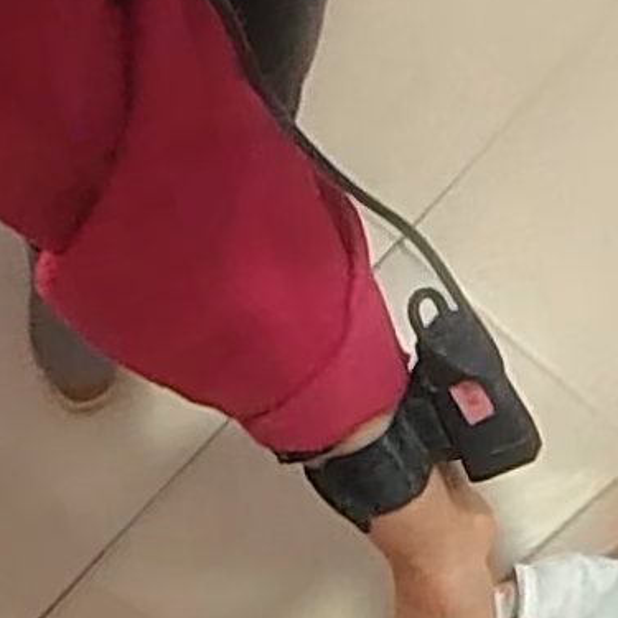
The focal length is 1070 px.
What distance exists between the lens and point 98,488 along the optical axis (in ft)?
3.399

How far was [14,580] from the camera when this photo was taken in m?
1.001

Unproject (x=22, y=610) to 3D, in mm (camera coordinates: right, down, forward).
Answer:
(-272, 286, 995)

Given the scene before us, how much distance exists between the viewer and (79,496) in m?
1.032

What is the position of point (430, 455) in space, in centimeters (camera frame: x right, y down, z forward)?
(5.4, 6.5, 47.0)

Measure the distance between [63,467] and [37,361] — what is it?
0.107 metres

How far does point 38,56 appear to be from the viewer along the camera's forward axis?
306 millimetres

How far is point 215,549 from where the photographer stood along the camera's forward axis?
100.9cm

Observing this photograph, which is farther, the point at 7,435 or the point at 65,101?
the point at 7,435

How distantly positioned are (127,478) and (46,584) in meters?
0.126

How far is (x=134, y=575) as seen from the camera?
3.328 feet

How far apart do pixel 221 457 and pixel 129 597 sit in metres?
0.160

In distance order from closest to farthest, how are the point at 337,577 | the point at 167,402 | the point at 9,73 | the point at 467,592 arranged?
the point at 9,73 < the point at 467,592 < the point at 337,577 < the point at 167,402

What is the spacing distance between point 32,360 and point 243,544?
0.899ft

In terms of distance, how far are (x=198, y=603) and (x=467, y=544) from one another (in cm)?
55.8

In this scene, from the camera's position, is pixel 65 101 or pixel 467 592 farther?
pixel 467 592

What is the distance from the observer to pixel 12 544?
100.7cm

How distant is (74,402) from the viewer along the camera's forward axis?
41.30 inches

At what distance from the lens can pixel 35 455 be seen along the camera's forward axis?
1.030 m

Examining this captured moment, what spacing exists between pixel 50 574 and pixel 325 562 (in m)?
0.269

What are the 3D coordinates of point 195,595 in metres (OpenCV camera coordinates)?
(-0.108, 0.272, 0.998)

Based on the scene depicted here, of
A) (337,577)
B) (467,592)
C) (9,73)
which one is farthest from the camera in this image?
(337,577)
